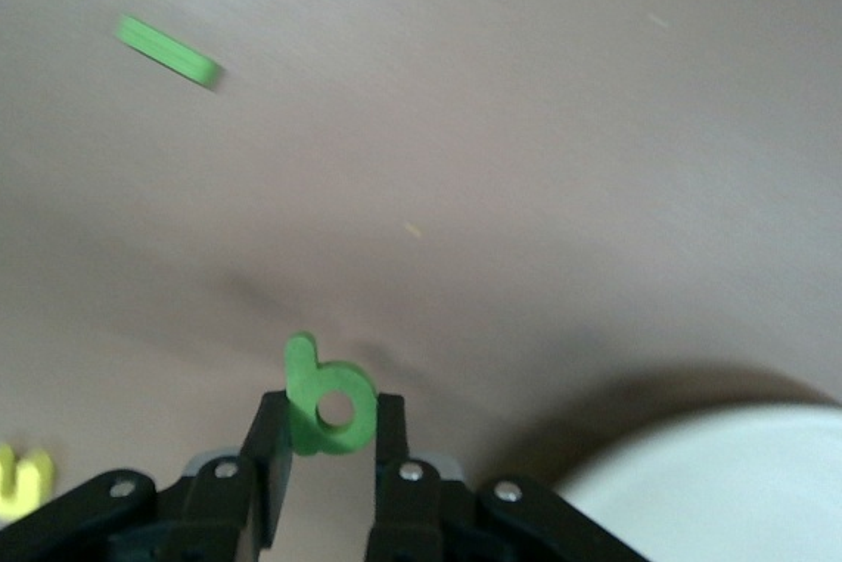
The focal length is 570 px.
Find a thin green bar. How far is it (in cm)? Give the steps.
Location: (136, 34)
Edges: (120, 25), (215, 77)
Size in the image = sqrt((215 - 120)**2 + (77 - 25)**2) = 108 px
Physical size ~ 3.3 cm
Distance from the camera = focal length * physical size / size in the image = 570 * 3.3 / 108 = 17.4 cm
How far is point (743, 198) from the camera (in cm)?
19.3
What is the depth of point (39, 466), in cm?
21.0
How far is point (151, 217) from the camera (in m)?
0.20
